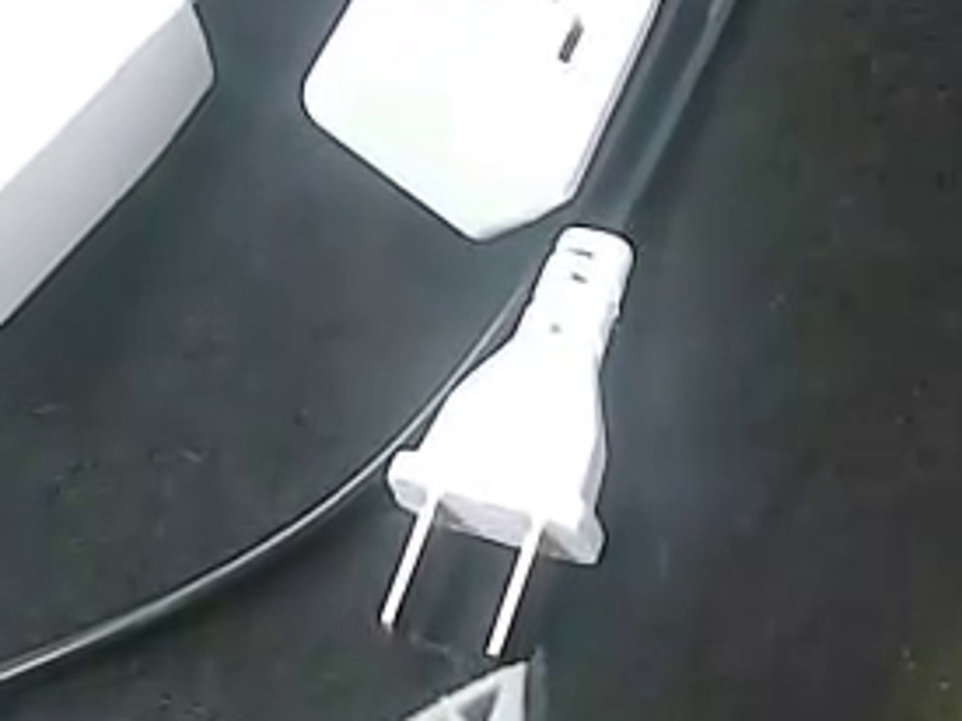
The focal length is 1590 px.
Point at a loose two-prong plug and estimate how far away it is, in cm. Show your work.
Pixel: (505, 439)
Opposite edges: (428, 431), (602, 448)
Size in pixels = sqrt((602 - 428)**2 + (448 - 431)**2) = 175 px
Real size ~ 2.0 cm
Distance from the camera = focal length * real size / size in pixels = 1590 * 2.0 / 175 = 18.2 cm
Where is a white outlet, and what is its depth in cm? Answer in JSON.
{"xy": [494, 8], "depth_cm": 18.4}
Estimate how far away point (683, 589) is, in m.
0.18
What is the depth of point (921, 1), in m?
0.21
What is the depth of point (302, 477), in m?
0.19
